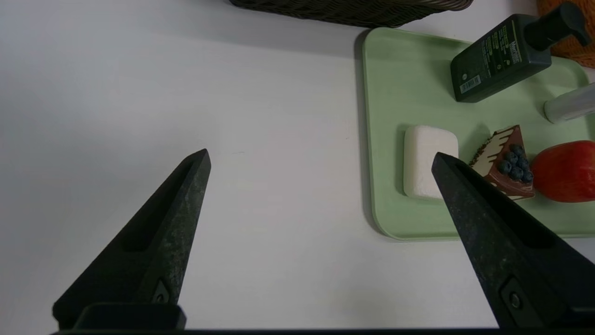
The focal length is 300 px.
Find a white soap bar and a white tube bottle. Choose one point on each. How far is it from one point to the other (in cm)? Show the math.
White soap bar: at (428, 140), depth: about 34.4 cm
White tube bottle: at (571, 106), depth: about 40.1 cm
Offset across the image: about 22.4 cm
Depth offset = 40.1 - 34.4 = 5.7 cm
Distance = sqrt(offset across the image^2 + depth offset^2) = sqrt(22.4^2 + 5.7^2) = 23.1 cm
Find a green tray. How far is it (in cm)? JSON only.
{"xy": [410, 98], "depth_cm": 38.4}
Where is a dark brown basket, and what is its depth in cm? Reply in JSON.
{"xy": [364, 13], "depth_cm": 35.2}
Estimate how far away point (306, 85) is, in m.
0.354
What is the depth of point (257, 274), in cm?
29.6
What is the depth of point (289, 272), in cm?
30.3
